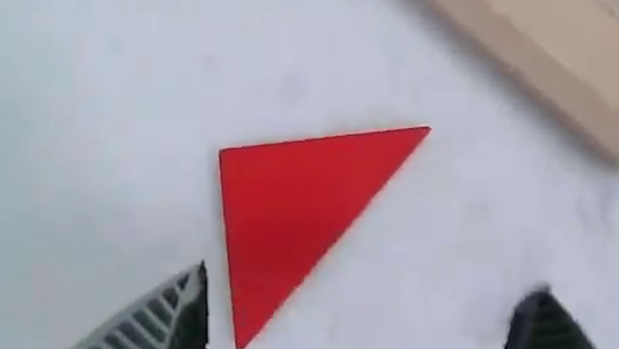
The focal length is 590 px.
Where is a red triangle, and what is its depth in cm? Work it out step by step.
Position in the image: (294, 212)
Edge pixels: (227, 148), (336, 241)
Apparent size = √((336 - 227)² + (241 - 148)²) = 143 px
Actual size ≈ 4.7 cm
Distance from the camera = focal length × actual size / apparent size = 590 × 4.7 / 143 = 19.4 cm
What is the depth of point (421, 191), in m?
0.182
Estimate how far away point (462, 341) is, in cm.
18.2
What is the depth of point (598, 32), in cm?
16.4
